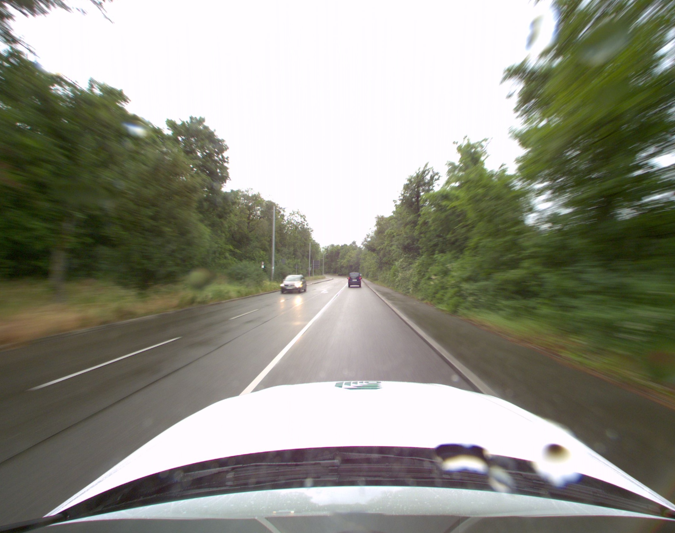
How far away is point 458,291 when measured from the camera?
435 inches

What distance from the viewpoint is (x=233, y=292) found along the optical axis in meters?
18.7

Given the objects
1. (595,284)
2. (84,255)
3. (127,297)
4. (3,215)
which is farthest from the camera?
(84,255)

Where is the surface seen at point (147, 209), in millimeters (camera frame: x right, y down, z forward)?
(-7704, -2290, 12120)

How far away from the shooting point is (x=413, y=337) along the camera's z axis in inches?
263

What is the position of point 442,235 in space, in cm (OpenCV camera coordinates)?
(647, -185, 1718)

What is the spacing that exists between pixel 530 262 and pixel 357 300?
376 inches

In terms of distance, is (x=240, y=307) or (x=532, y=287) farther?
(x=240, y=307)

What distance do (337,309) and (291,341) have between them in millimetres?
5883

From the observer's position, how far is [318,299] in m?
17.1

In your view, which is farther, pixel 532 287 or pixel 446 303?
pixel 446 303

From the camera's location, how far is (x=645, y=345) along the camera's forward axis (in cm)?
389

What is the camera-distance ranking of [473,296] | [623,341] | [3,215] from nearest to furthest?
[623,341] < [473,296] < [3,215]

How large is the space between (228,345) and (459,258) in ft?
35.1

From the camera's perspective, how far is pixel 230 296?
17.8m

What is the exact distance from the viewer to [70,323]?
26.2 ft

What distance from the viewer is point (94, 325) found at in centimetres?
857

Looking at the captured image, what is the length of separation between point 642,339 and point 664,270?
1616 millimetres

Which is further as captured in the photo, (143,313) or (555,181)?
(143,313)

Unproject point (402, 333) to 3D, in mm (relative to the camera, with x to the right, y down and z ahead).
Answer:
(1668, 1691, 7160)

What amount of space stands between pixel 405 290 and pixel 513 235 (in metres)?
12.0

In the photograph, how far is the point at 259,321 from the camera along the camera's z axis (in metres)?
9.20

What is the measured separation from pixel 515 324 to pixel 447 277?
22.7ft
